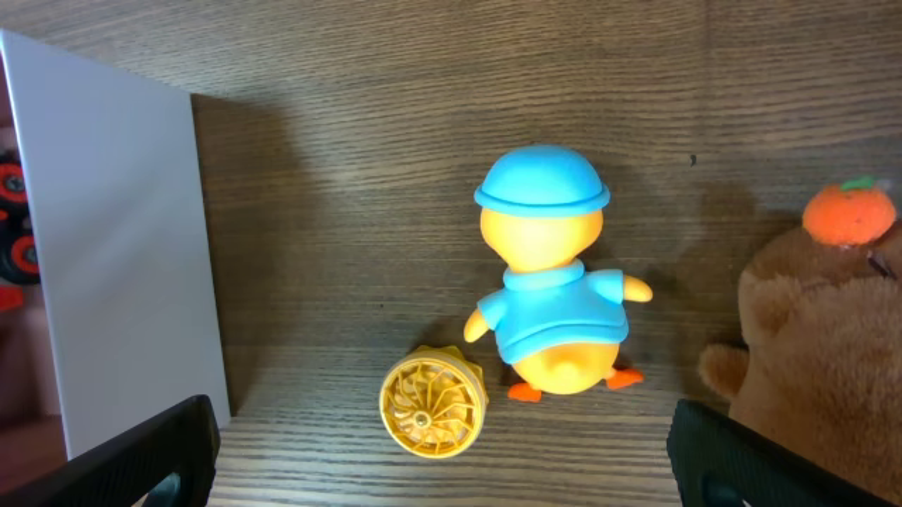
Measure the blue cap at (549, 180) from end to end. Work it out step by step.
Physical size: about 4.5 cm
Endpoints: (485, 180), (601, 180)
Apparent size = 601 - 485 = 116 px
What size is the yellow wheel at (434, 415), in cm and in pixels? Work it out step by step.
Physical size: about 5.1 cm
Endpoints: (434, 349), (434, 458)
Apparent size = 458 - 349 = 109 px
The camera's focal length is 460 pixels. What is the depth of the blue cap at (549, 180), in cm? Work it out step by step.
Depth = focal length * physical size / apparent size = 460 * 4.5 / 116 = 17.8 cm
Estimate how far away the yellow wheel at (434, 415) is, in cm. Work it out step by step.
Depth = focal length * physical size / apparent size = 460 * 5.1 / 109 = 21.5 cm
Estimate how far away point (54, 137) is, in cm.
18.1
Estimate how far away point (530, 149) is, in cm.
18.3
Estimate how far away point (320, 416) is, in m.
0.253
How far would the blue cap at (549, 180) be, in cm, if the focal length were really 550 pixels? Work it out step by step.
Depth = focal length * physical size / apparent size = 550 * 4.5 / 116 = 21.3 cm
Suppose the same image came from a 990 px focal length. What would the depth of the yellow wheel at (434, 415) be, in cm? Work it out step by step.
Depth = focal length * physical size / apparent size = 990 * 5.1 / 109 = 46.3 cm
